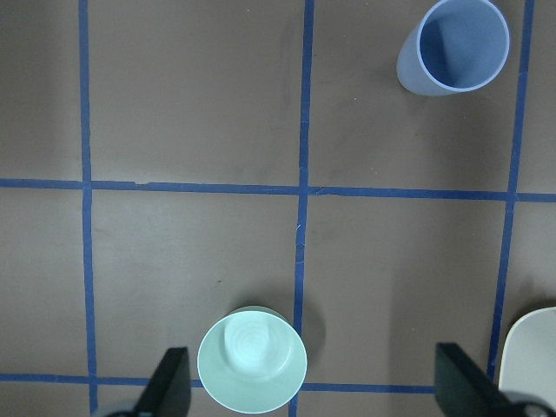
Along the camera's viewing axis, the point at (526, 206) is 46.1 centimetres out.
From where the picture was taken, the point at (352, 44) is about 43.7 centimetres away.
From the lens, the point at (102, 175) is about 45.8 centimetres away.
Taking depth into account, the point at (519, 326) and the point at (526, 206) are 14.0 centimetres apart.
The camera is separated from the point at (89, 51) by 43.9 centimetres.
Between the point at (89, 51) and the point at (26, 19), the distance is 7.5 centimetres.
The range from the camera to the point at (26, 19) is 43.4 centimetres.
